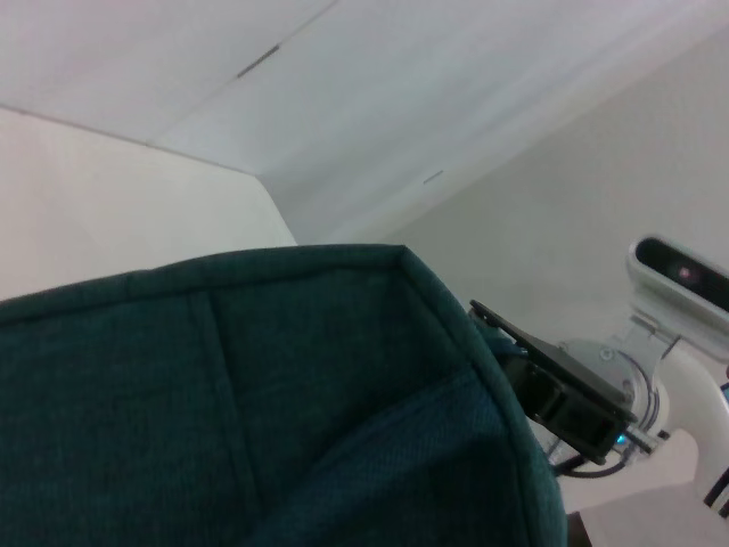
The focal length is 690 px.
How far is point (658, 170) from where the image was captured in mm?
1642

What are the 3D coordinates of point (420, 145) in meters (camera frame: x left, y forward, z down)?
(-0.100, 1.092, -0.208)

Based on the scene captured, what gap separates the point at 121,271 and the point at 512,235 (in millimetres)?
1380

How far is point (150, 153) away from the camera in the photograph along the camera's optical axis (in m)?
0.62

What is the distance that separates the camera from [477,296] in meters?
1.77

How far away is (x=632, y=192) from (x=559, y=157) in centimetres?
18.8

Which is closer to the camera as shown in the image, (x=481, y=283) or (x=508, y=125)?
(x=508, y=125)

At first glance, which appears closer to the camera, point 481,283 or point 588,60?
point 588,60

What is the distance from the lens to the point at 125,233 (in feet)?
1.69

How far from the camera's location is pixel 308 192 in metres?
1.00

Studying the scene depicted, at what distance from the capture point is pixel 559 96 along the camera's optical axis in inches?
51.61

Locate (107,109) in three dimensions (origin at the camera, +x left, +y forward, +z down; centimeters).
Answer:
(18.8, 52.9, -12.7)

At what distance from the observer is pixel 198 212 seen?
0.64 meters

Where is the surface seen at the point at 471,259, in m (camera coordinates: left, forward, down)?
(-0.292, 1.774, -0.046)

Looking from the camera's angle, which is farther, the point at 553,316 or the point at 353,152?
the point at 553,316

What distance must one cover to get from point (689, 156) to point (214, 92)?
1.37 m

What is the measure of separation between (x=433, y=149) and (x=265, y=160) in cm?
43.9

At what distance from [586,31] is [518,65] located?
0.12 m

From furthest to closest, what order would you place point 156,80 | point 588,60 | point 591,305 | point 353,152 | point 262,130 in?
point 591,305 → point 588,60 → point 353,152 → point 262,130 → point 156,80

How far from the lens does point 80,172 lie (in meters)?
0.50

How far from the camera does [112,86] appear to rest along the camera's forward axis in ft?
1.65

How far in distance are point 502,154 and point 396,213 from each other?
0.938ft

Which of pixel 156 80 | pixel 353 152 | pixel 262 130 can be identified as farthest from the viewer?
pixel 353 152
